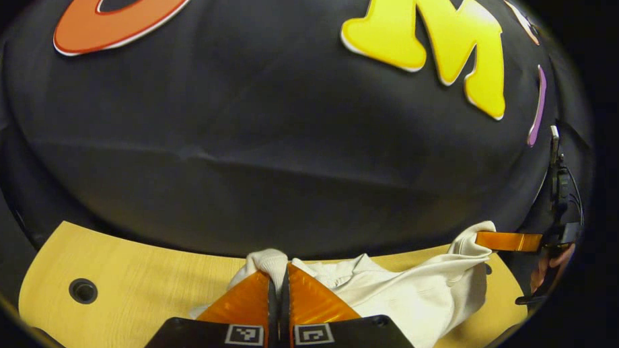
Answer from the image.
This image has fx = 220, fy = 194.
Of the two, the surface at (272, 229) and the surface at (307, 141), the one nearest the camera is the surface at (307, 141).
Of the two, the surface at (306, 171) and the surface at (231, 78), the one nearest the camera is the surface at (231, 78).
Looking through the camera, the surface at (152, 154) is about nineteen centimetres away.
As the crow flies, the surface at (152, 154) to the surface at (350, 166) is twenty-three centimetres.
